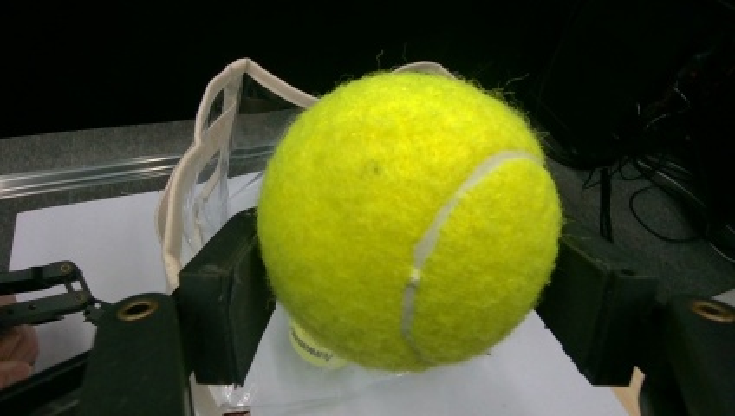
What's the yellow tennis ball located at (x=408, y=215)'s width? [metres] 0.048 m
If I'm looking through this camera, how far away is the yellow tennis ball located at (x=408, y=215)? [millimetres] 49 mm
